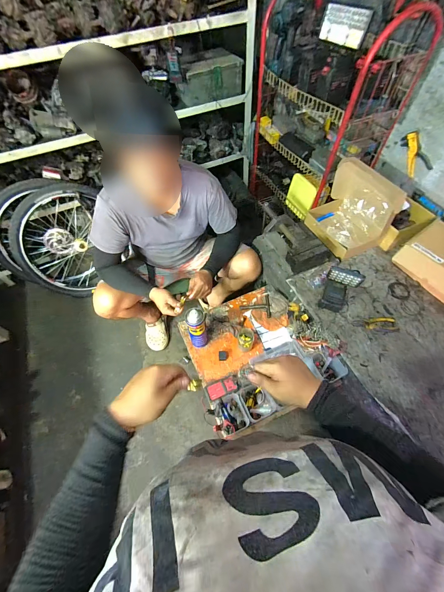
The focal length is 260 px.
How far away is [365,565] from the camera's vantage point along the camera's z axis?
0.568 feet

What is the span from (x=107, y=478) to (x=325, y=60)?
4.705 ft

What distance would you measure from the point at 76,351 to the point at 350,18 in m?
1.914

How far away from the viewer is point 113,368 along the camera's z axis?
150.3 cm

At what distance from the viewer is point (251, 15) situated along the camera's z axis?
1.189m

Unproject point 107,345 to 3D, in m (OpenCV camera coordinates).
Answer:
(-0.663, 0.285, 1.513)

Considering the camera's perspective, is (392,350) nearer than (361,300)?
Yes

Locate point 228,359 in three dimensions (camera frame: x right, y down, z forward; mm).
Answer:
(25, 237, 980)

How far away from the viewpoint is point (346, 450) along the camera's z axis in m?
0.274

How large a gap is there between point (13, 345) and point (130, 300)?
39.81 inches

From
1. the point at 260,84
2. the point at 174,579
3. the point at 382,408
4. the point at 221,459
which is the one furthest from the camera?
the point at 260,84

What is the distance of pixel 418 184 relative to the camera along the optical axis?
1096mm

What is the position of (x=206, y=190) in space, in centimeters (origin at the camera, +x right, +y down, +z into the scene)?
(-5.8, -38.6, 95.7)

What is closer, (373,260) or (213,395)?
(213,395)

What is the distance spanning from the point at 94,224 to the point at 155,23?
98.5cm

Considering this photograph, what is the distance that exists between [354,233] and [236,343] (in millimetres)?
706

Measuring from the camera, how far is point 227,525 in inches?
8.27

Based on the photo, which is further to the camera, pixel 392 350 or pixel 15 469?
pixel 15 469

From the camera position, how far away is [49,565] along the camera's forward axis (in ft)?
0.897

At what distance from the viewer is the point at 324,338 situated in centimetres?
87.3

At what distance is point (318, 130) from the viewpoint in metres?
1.382

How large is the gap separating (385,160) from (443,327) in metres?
0.778

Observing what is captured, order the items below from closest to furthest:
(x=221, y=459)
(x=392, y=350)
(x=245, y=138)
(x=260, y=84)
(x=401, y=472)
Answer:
(x=221, y=459), (x=401, y=472), (x=392, y=350), (x=260, y=84), (x=245, y=138)
